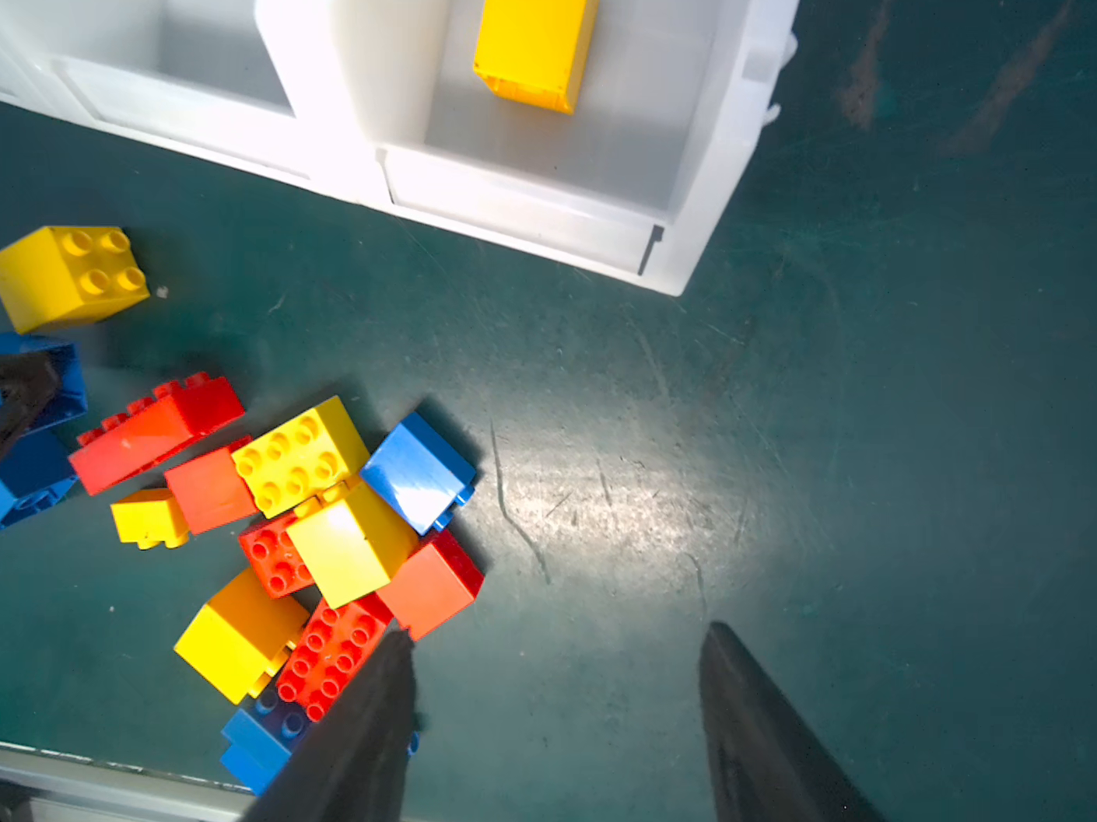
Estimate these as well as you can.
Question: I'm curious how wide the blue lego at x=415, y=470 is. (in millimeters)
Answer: 40

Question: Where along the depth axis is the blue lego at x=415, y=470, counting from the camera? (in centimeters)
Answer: 22.5

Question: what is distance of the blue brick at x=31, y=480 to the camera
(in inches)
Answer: 9.7

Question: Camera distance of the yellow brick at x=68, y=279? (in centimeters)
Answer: 21.6

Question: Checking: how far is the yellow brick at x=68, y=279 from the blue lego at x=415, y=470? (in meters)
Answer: 0.160

